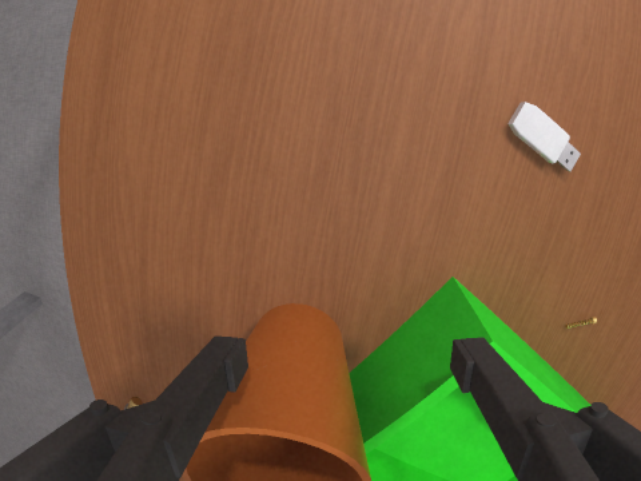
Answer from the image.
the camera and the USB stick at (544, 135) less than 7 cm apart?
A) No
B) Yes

A

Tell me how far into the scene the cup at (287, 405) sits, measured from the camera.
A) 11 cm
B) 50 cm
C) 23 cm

A

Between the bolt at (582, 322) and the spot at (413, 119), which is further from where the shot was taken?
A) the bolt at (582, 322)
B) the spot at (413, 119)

A

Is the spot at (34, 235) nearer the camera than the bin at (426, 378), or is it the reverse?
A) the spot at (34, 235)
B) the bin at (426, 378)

B

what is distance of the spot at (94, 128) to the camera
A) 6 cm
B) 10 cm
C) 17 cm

C

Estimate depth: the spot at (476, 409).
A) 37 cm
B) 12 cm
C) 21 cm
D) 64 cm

C

